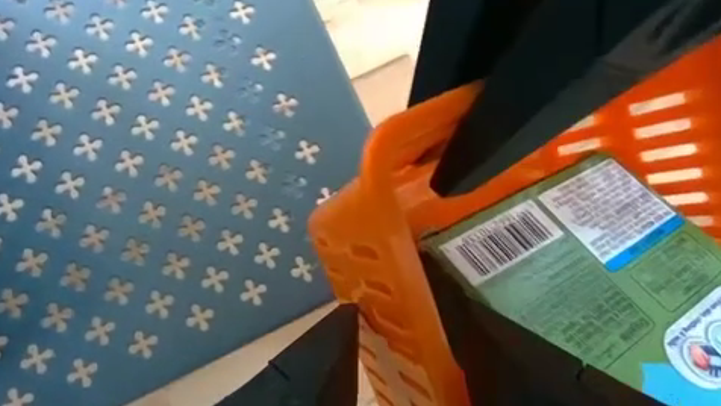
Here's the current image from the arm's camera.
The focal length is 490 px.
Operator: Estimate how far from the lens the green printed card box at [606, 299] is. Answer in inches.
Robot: 4in
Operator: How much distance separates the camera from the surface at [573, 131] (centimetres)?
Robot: 15cm
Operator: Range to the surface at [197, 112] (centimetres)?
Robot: 15cm
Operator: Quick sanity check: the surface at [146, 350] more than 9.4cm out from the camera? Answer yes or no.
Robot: yes
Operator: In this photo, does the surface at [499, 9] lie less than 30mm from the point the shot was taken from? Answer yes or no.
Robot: no
